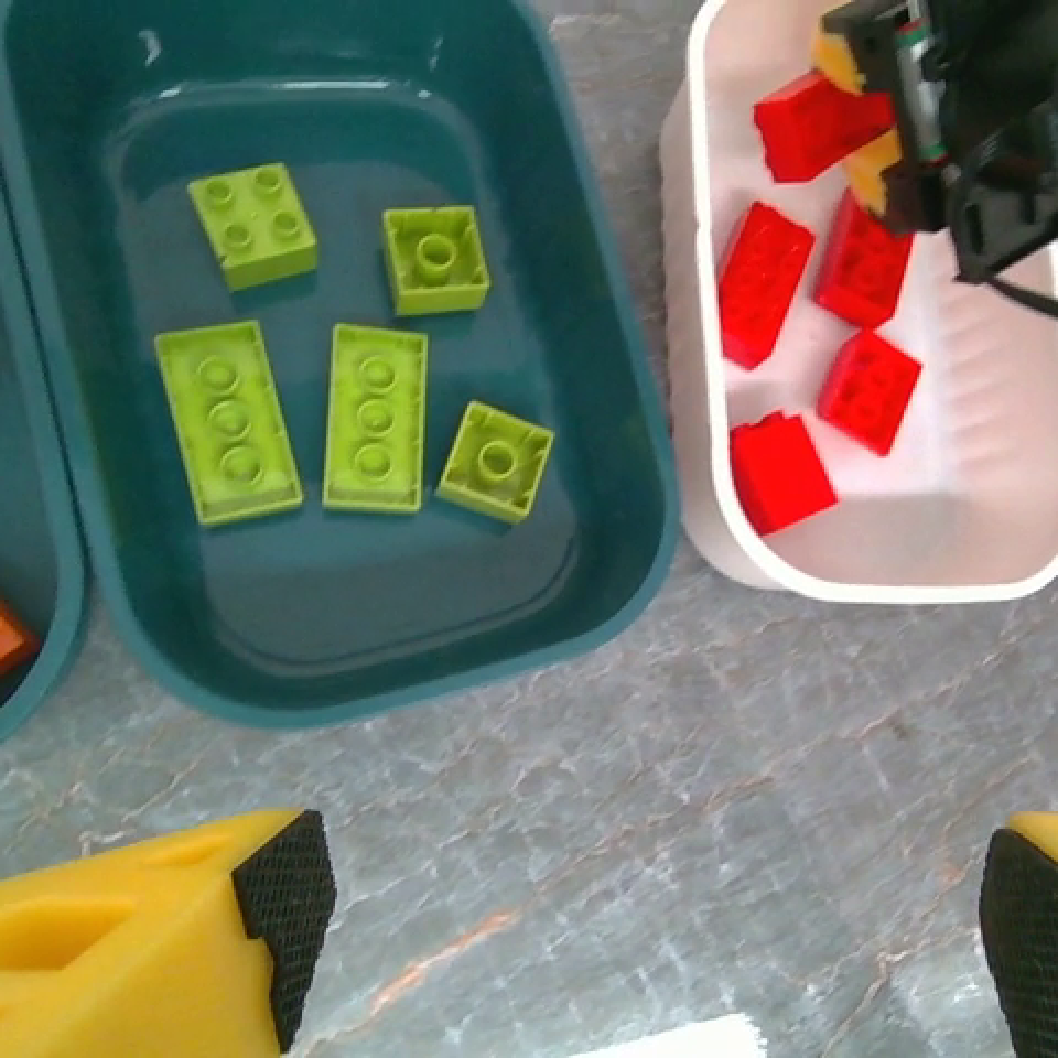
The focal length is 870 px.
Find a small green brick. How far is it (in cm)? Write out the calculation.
Location: (252, 214)
Opposite edges: (238, 171), (274, 280)
Apparent span = √((274 − 238)² + (280 − 171)²) = 115 px
Real span ≈ 3.7 cm
Depth = focal length × real span ÷ apparent span = 870 × 3.7 ÷ 115 = 28.0 cm
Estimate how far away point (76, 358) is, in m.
0.229
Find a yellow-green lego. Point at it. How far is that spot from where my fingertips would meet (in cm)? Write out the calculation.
Where the fingertips would meet: pixel (657, 851), depth ≈ 9.4 cm
Yellow-green lego: pixel (239, 461), depth ≈ 28.6 cm
Forward = object depth − fingertip depth = 28.6 − 9.4 = 19.2 cm
Right of the fingertips ≈ -13.6 cm
Down from the fingertips ≈ -5.8 cm
Distance = √(forward² + right² + down²) = √(19.2² + (-13.6)² + (-5.8)²) = 24.2 cm
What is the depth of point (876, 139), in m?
0.327
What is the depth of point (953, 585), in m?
0.316
